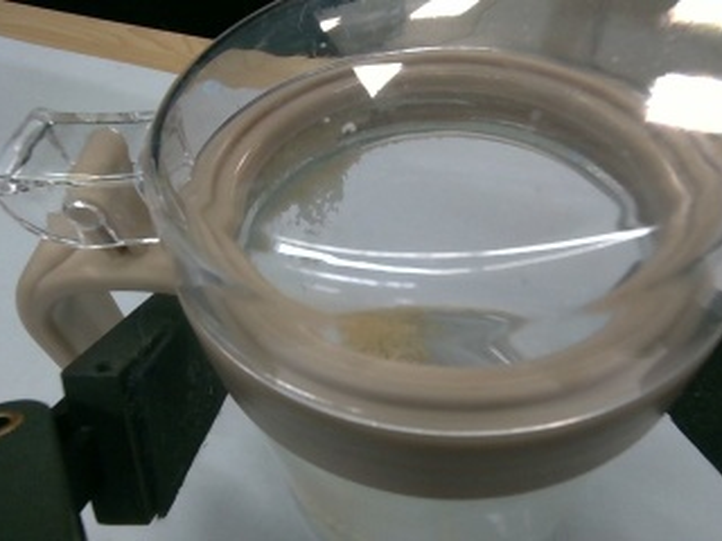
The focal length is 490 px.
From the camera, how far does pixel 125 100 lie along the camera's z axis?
0.281 metres

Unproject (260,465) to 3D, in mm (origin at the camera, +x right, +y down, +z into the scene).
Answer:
(-26, 51, 130)

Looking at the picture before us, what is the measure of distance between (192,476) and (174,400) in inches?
2.53

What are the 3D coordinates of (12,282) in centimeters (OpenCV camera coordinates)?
(-12.8, 0.5, 18.8)

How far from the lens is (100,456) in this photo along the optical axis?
68mm

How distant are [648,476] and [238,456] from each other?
105mm

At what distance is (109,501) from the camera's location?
0.070 m

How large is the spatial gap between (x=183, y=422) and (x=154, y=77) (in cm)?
27.5

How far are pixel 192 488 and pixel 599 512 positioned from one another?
0.330 feet

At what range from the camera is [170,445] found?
0.076m

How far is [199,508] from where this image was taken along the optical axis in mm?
124

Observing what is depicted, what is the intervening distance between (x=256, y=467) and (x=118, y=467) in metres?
0.066

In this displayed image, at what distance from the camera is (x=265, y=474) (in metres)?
0.128

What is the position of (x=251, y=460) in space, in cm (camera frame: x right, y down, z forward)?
(-2.9, 5.0, 13.1)

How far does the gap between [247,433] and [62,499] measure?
8.5 centimetres

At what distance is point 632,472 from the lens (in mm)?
115

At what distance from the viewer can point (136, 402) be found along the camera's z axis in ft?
0.225

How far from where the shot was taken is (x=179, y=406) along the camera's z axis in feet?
0.260
